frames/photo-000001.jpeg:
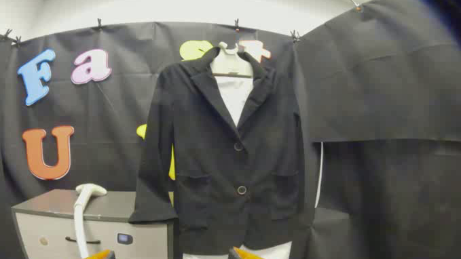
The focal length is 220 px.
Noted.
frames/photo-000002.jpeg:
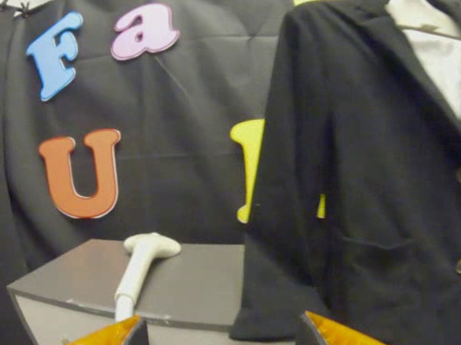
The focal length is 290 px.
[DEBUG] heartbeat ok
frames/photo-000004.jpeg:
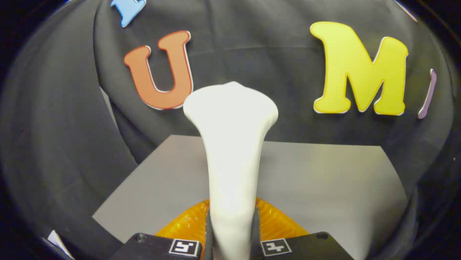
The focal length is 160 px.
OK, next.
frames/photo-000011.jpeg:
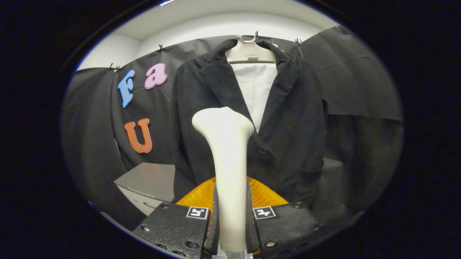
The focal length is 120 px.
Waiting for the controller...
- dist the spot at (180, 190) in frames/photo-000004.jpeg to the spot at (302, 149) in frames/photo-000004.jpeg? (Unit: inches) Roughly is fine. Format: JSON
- {"value_in": 9}
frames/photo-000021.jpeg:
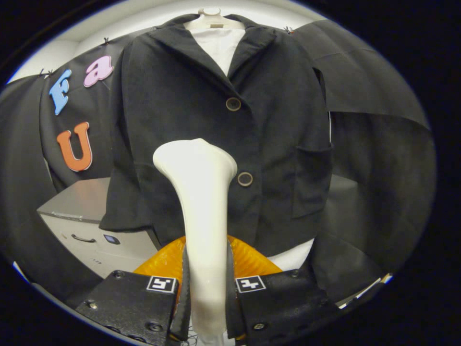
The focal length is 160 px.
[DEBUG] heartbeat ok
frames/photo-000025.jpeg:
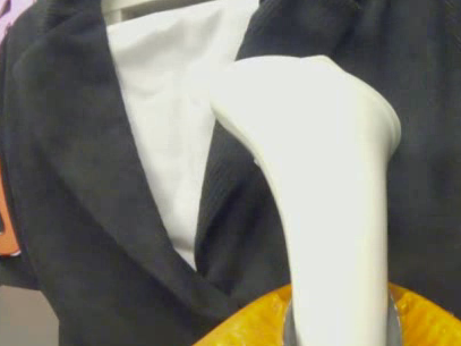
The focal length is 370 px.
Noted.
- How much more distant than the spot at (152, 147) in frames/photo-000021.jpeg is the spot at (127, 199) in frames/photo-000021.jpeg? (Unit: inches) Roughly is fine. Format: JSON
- {"value_in": 2}
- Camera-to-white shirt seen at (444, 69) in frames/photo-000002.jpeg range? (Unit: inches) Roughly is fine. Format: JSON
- {"value_in": 12}
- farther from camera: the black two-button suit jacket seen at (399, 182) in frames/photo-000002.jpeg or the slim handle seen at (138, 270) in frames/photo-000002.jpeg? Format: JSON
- {"value": "slim handle"}
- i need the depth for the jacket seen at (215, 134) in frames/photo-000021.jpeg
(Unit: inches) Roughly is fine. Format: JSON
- {"value_in": 8}
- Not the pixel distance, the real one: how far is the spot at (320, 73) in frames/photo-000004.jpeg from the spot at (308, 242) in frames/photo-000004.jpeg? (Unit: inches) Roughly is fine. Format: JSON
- {"value_in": 17}
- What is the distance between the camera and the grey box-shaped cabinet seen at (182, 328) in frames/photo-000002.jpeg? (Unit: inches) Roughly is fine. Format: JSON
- {"value_in": 13}
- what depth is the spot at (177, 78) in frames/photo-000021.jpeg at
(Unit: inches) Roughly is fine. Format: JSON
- {"value_in": 7}
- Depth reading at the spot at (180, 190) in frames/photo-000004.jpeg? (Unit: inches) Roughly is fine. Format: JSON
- {"value_in": 9}
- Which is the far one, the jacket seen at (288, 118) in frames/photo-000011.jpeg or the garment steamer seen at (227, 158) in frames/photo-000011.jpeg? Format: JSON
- {"value": "jacket"}
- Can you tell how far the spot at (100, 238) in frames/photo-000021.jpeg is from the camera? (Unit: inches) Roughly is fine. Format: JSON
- {"value_in": 10}
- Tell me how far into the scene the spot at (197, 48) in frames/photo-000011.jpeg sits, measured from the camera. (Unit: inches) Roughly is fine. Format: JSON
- {"value_in": 23}
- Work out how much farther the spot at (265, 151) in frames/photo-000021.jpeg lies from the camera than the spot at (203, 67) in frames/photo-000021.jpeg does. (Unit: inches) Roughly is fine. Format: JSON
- {"value_in": 3}
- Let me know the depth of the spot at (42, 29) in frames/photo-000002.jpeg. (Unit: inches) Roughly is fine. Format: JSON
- {"value_in": 30}
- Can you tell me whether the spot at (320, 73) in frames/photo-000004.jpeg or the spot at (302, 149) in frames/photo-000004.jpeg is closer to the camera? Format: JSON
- {"value": "spot at (302, 149) in frames/photo-000004.jpeg"}
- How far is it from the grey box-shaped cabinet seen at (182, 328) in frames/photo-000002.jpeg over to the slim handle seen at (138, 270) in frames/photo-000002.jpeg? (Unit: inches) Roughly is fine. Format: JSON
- {"value_in": 6}
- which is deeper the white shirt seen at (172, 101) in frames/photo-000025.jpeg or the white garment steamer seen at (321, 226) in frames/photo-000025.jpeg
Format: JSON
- {"value": "white shirt"}
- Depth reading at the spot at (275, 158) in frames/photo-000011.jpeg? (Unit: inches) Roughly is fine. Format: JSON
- {"value_in": 9}
